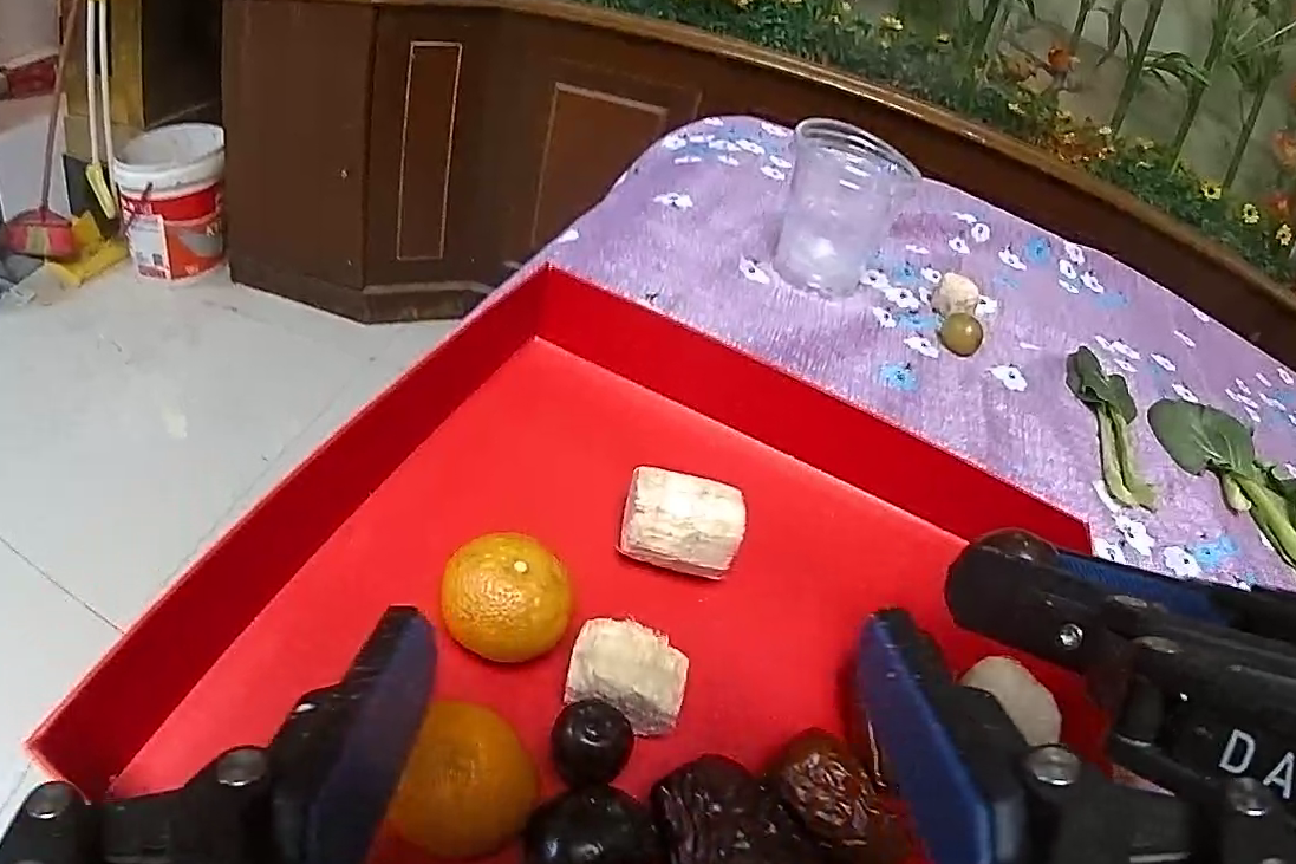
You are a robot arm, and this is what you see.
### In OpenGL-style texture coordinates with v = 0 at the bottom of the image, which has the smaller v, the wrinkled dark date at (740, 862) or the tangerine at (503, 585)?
The wrinkled dark date.

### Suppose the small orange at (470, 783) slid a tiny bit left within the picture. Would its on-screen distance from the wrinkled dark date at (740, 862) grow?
Yes.

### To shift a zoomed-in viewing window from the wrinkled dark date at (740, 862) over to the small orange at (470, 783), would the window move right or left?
Left.

